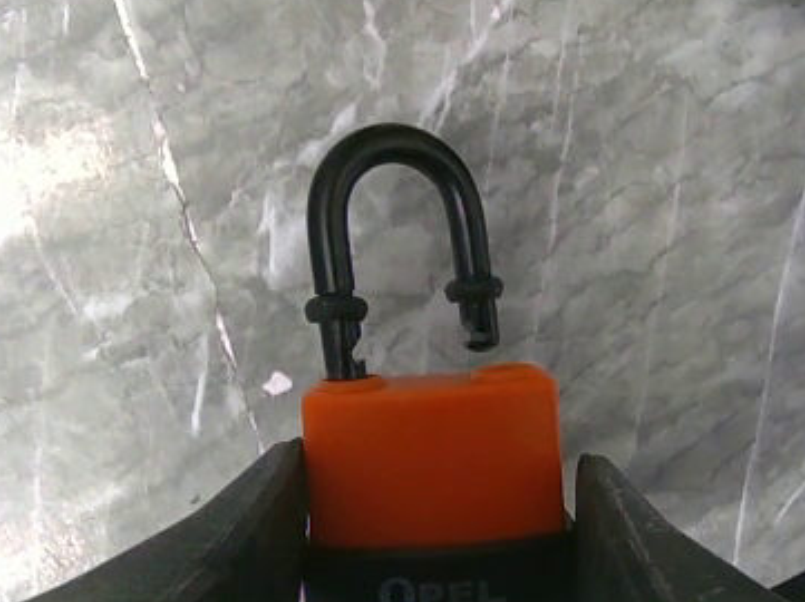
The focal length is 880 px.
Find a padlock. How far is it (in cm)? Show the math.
Position in the image: (440, 538)
Opposite edges: (319, 385), (551, 380)
Size in pixels = sqrt((551 - 319)**2 + (385 - 380)**2) = 232 px
Real size ~ 3.7 cm
Distance from the camera = focal length * real size / size in pixels = 880 * 3.7 / 232 = 14.0 cm
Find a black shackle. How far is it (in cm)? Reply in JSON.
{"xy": [386, 143], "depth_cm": 14.7}
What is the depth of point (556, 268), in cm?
23.0
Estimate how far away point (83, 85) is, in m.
0.190
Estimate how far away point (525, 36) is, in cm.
21.6
